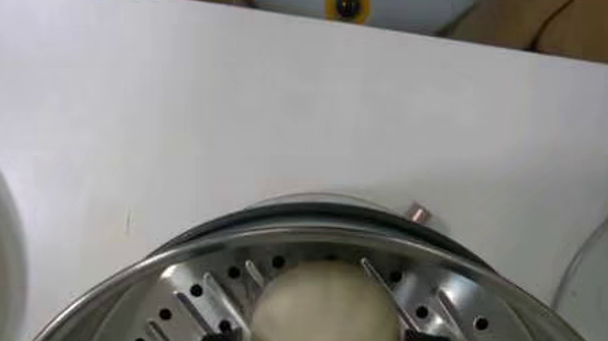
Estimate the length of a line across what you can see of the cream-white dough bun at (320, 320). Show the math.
Actual size ≈ 7.3 cm
Endpoints: (251, 320), (400, 320)
Size in pixels = 400 - 251 = 149 px
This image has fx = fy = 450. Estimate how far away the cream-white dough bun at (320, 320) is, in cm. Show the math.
Depth = focal length * actual size / size in pixels = 450 * 7.3 / 149 = 22.0 cm
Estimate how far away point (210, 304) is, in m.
0.246
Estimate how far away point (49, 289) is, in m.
0.401
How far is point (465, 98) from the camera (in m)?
0.366
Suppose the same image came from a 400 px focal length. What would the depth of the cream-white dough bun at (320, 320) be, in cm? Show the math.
Depth = focal length * actual size / size in pixels = 400 * 7.3 / 149 = 19.6 cm
